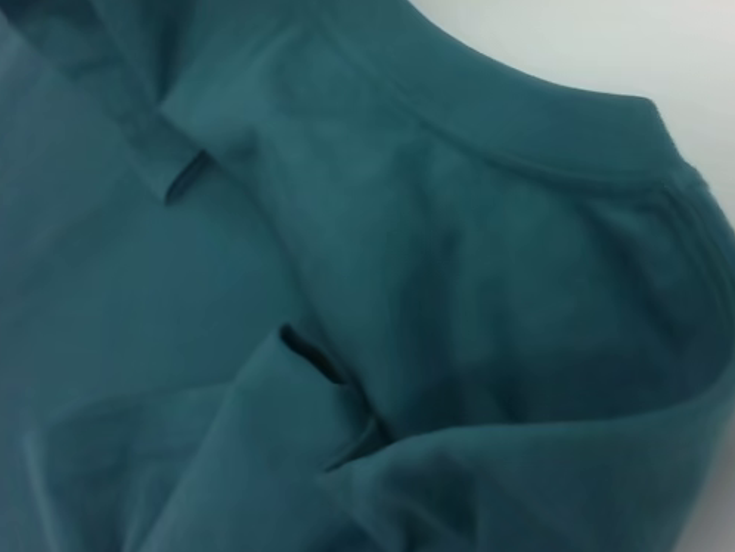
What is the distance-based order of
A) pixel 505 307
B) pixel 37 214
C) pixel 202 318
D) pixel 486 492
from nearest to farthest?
pixel 486 492 < pixel 505 307 < pixel 202 318 < pixel 37 214

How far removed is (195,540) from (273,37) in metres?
0.176

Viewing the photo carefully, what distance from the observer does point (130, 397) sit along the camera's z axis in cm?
31.2

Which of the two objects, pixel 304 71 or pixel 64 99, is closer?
pixel 304 71

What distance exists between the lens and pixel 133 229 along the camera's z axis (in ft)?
1.129

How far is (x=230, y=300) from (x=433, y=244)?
0.078m

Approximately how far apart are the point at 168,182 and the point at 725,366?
0.212 m

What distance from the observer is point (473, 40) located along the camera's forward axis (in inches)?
11.41

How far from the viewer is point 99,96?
0.371 metres

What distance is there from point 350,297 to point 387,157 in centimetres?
4.9

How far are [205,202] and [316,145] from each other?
0.056 meters

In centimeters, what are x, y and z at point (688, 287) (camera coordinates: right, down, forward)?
(7.8, 0.3, 21.9)

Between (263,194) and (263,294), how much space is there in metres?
0.034

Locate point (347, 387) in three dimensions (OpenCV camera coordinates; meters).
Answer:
(-0.005, 0.030, 0.241)

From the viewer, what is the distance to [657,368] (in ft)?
0.734

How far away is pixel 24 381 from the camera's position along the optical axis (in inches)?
13.91

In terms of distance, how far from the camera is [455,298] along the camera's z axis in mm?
256

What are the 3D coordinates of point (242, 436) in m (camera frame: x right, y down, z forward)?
(-0.034, 0.044, 0.250)

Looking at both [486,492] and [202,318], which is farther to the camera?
[202,318]

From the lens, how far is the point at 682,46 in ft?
0.817

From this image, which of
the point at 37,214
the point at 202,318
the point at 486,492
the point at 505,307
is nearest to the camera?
the point at 486,492

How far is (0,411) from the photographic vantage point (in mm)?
356

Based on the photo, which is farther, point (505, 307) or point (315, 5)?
point (315, 5)
